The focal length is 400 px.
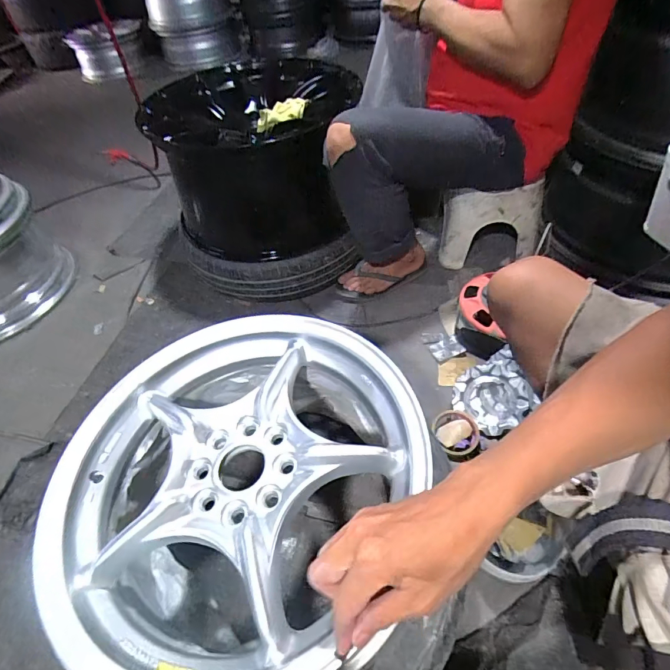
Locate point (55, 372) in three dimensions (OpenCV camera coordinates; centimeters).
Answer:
(-66.1, 8.8, 95.5)

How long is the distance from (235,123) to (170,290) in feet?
1.481

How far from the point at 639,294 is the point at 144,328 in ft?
3.990

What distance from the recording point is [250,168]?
810 millimetres

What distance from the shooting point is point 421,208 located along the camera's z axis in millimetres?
1166

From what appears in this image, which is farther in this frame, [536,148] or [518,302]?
[536,148]

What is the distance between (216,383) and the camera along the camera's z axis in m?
0.584

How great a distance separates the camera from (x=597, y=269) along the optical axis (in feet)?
3.293

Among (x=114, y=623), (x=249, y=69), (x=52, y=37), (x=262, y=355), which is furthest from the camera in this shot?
(x=52, y=37)

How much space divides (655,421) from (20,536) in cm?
95.0

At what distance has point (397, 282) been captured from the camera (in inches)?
41.19

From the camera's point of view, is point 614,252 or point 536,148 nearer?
point 536,148

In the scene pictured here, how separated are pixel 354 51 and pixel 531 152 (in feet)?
4.823

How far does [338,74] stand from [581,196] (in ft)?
2.047

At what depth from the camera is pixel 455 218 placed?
1.011 m

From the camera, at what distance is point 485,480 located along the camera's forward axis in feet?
0.993

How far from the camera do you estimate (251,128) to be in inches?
35.47

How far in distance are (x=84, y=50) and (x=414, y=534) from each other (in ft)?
8.461

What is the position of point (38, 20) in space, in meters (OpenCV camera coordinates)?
(-1.325, -1.407, 1.807)

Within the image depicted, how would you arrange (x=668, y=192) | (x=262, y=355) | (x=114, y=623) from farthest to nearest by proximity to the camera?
(x=668, y=192)
(x=262, y=355)
(x=114, y=623)

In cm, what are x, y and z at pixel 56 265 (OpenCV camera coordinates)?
(-80.1, -19.9, 116.1)

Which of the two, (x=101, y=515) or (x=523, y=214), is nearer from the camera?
(x=101, y=515)

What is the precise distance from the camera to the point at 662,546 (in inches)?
13.21
